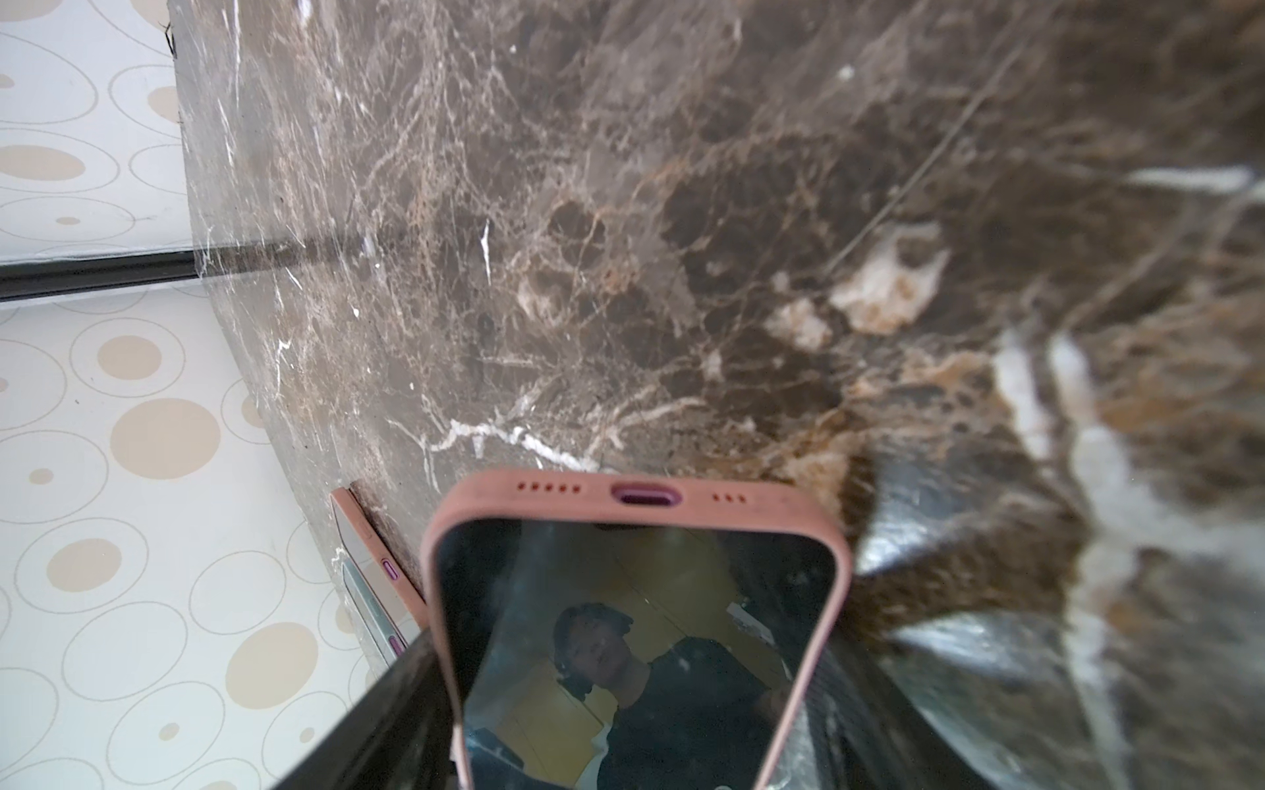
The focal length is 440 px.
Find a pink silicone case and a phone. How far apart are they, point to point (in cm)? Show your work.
Pink silicone case: pixel (529, 495), depth ~ 6.9 cm
Phone: pixel (630, 656), depth ~ 8.2 cm
Offset in the image plane ~ 3.5 cm
Depth offset = 8.2 - 6.9 = 1.3 cm
Distance = sqrt(offset in the image plane**2 + depth offset**2) = sqrt(3.5**2 + 1.3**2) = 3.7 cm
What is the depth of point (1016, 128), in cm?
5.4
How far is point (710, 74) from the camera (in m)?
0.076
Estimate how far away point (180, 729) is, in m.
0.575
